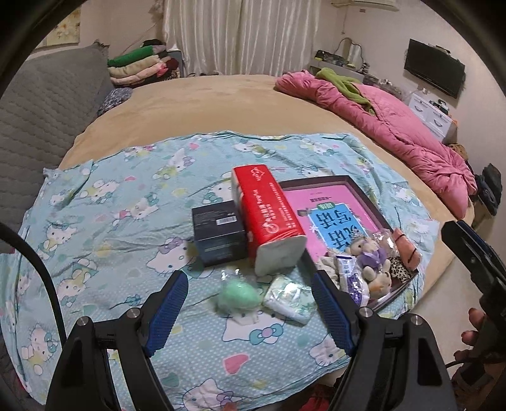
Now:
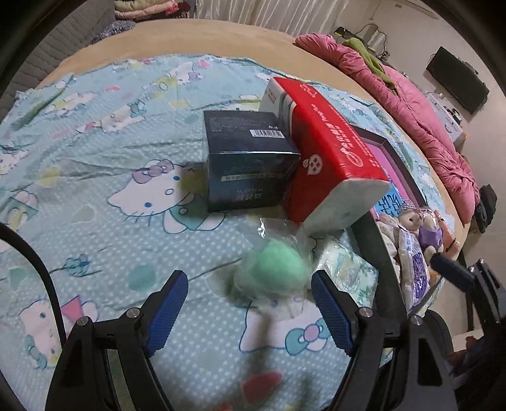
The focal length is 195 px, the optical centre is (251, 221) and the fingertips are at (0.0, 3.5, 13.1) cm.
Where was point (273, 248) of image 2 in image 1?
[232, 284]
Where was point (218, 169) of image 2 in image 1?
[201, 246]
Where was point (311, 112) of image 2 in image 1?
[251, 199]
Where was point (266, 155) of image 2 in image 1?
[225, 235]
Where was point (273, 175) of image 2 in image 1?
[234, 243]
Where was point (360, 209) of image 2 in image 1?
[292, 254]
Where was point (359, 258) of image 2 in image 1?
[301, 284]
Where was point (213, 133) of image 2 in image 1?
[196, 226]
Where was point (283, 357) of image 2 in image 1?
[248, 345]
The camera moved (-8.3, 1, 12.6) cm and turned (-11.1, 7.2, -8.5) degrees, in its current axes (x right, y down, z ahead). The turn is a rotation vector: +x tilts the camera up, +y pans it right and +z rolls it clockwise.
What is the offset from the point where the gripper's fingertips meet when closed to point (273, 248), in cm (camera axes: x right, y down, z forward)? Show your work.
Match in image 1: (232, 284)
Lens distortion: small
Corrected for the turn = (232, 284) rotated by (11.1, -7.2, 8.5) degrees = (202, 240)
Parallax in x = 202 - 273 = -71 px
Pixels from centre = 202 - 251 = -49 px
Depth = (focal length × move right - pixels from centre × move ahead) / parallax = (195 × (-8.3) - (-49) × 12.6) / (-71) = (-1618.5 - (-617.4)) / (-71) = -1001.1 / (-71) = 14.1 cm
Right of the camera = (x - centre x) × depth / focal length = (273 - 251) × 14.1 / 195 = 1.6 cm
Down from the camera = (y - centre y) × depth / focal length = (248 - 221) × 14.1 / 195 = 2.0 cm
From the fingertips = (right, down, depth) - fingertips = (1.6, 2.0, 14.1) - (0.0, 3.5, 13.1) = (1.6, -1.5, 1.0) cm
Between the fingers? maybe
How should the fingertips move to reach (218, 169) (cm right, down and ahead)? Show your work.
Match in image 1: (201, 246)
Lens distortion: too large to triangulate
Depth ≈ 14.2 cm
Right of the camera = (x - centre x) × depth / focal length = (218 - 251) × 14.2 / 195 = -2.4 cm
Down from the camera = (y - centre y) × depth / focal length = (169 - 221) × 14.2 / 195 = -3.8 cm
From the fingertips = (right, down, depth) - fingertips = (-2.4, -3.8, 14.2) - (0.0, 3.5, 13.1) = (-2.4, -7.3, 1.1) cm
Between the fingers? no
